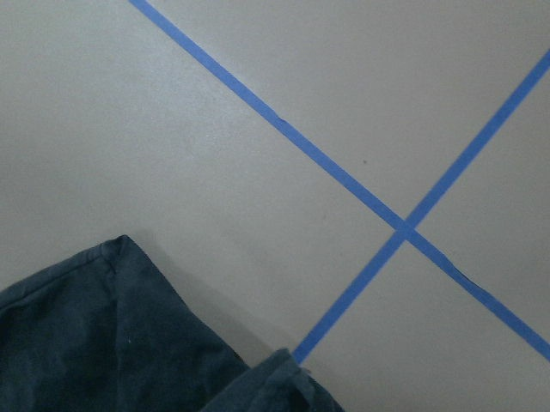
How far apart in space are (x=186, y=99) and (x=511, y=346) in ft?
1.029

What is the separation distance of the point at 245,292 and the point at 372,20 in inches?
9.76

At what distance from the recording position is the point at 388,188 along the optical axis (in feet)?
1.018

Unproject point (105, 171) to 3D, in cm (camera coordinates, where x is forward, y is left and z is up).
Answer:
(32.5, 13.9, 2.7)

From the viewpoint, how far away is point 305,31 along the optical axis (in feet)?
1.102

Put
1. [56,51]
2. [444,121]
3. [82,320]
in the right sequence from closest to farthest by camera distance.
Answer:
[82,320]
[444,121]
[56,51]

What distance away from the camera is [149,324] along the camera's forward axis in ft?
0.926

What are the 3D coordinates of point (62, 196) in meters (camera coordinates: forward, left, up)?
(0.322, 0.173, 0.006)

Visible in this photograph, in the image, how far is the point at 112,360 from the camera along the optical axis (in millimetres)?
289

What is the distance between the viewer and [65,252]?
0.314m

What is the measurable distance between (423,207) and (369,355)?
119 mm

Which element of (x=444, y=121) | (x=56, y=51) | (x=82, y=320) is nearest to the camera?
(x=82, y=320)

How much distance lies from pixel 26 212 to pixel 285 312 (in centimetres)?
22.4

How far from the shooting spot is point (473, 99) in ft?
1.045

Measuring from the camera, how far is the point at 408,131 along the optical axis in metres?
0.317

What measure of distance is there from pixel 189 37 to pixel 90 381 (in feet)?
0.935

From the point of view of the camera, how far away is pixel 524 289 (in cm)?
29.3

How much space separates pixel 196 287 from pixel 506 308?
0.231 metres

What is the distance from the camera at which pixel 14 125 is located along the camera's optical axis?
335mm

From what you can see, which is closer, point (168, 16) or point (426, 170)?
point (426, 170)

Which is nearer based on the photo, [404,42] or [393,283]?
[393,283]

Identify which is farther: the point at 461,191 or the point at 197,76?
the point at 197,76

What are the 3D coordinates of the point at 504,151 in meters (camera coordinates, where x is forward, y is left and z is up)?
(0.310, -0.178, 0.042)
